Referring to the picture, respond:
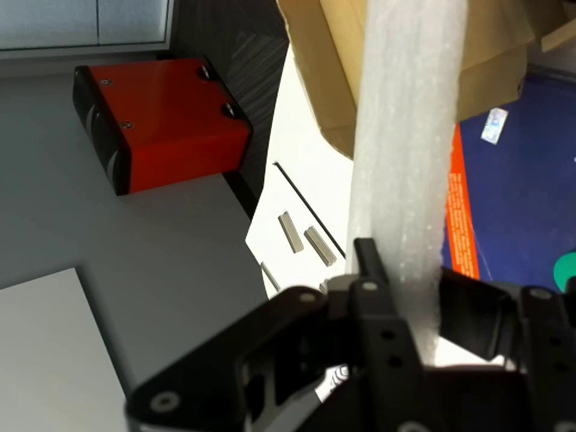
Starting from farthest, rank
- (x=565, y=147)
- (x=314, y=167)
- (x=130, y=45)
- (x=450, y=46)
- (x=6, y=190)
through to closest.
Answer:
(x=130, y=45), (x=6, y=190), (x=314, y=167), (x=565, y=147), (x=450, y=46)

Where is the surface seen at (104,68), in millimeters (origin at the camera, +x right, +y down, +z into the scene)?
(-881, -712, 2151)

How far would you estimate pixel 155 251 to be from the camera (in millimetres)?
2007

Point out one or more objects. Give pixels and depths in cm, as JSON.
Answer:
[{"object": "blue book", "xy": [550, 156], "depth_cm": 28.7}]

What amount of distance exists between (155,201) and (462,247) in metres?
1.972

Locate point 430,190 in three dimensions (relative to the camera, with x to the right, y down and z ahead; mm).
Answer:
(44, -8, 135)

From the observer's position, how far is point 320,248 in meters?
0.600

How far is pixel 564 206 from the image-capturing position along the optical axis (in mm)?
288

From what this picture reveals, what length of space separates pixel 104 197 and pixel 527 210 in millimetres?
2062

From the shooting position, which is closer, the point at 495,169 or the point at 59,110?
the point at 495,169

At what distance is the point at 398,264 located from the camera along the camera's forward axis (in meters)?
0.143

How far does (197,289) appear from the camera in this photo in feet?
6.436

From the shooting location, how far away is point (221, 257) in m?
2.100

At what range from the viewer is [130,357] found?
171.3 centimetres

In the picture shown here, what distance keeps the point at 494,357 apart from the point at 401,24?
10.0 centimetres

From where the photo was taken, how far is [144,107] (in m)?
2.070

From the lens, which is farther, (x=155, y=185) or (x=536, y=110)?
(x=155, y=185)
